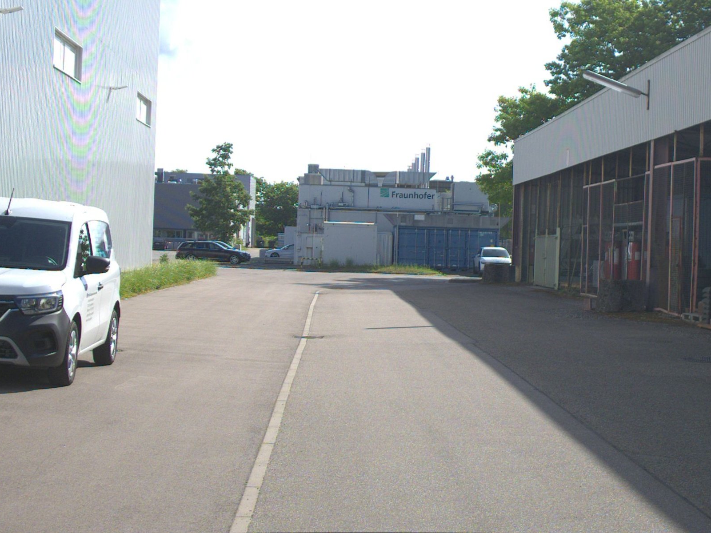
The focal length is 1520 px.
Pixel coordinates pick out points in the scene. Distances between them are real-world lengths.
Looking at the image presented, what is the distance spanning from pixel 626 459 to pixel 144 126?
144ft

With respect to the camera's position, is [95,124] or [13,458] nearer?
[13,458]

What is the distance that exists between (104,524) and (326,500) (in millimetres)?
1485

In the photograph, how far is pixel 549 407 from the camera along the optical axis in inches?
549

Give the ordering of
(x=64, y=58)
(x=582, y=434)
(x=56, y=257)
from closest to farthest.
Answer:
(x=582, y=434) → (x=56, y=257) → (x=64, y=58)

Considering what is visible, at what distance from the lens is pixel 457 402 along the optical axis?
14.5 metres

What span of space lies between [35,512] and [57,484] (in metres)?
0.90

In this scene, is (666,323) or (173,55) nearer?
(666,323)

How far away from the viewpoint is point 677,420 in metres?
13.1

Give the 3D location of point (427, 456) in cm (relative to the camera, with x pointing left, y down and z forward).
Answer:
(-52, 135, 1092)

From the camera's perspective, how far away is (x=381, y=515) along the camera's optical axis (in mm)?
8675

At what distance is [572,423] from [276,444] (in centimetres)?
270

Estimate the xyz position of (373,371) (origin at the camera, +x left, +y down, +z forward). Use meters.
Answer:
(-0.22, 1.25, 18.24)

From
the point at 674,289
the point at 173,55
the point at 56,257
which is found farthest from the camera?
the point at 173,55

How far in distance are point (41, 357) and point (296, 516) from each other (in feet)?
19.2

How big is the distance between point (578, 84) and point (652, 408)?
52166 millimetres

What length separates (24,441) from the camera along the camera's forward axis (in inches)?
426

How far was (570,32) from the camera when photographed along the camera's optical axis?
71.8m

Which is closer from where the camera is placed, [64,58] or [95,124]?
[64,58]

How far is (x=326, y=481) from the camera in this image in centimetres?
988

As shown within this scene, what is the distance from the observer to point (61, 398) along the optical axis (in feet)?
44.8

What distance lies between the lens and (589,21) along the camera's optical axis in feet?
228

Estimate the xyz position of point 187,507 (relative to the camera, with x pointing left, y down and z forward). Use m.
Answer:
(0.95, 1.36, 8.63)
